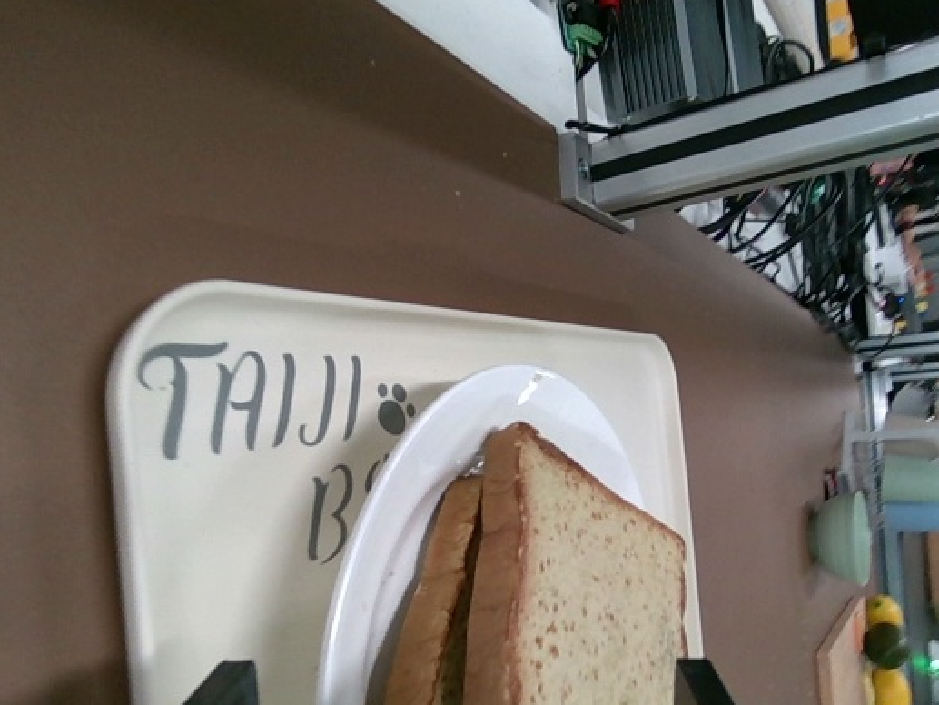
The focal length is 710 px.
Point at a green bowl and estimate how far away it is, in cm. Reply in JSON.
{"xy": [840, 527], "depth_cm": 89.8}
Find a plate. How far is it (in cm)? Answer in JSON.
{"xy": [496, 398], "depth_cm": 26.7}
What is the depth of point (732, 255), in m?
0.708
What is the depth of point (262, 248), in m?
0.222
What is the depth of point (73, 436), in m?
0.169
